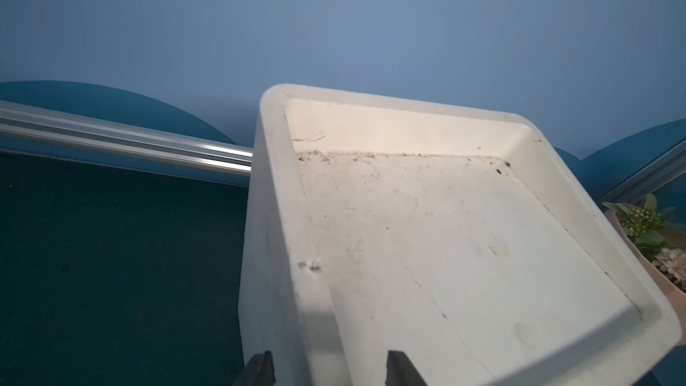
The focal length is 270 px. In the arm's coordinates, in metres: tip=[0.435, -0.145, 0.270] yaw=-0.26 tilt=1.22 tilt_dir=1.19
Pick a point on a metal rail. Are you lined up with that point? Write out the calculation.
Metal rail: at (152, 145)
Going straight down, the gripper lands at: (330, 352)
Offset right in the image ≈ -0.191 m
Offset up in the image ≈ 0.265 m
Image right, in the arm's axes = (cos(yaw), sin(yaw)) = (cos(-0.26), sin(-0.26)) = (0.966, -0.257)
Image up, in the arm's axes = (-sin(yaw), cos(yaw)) = (0.257, 0.966)
Move = offset right · image right + offset up · image up = -0.191 · (0.966, -0.257) + 0.265 · (0.257, 0.966) = (-0.116, 0.305) m
Goal = tip + move = (0.435, -0.145) + (-0.116, 0.305) = (0.319, 0.160) m
Distance to move = √((-0.116)² + 0.305²) = 0.326 m
Lined up (within 0.02 m)? 0.326 ≥ 0.02, so no
